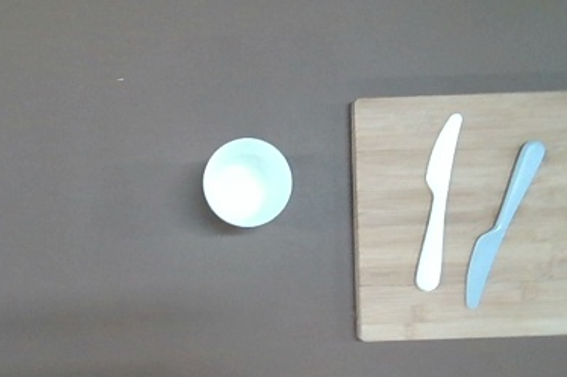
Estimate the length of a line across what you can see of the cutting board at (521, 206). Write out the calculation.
Real span ≈ 23.8 cm
Endpoints: (518, 93), (525, 335)
Apparent span = √((525 − 518)² + (335 − 93)²) = 242 px
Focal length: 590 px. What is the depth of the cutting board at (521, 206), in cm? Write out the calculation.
Distance = focal length × real span ÷ apparent span = 590 × 23.8 ÷ 242 = 58.0 cm
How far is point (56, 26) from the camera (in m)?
0.58
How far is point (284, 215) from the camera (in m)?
0.59
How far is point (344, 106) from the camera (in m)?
0.58
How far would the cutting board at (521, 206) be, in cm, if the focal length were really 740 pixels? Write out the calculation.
Distance = focal length × real span ÷ apparent span = 740 × 23.8 ÷ 242 = 72.8 cm
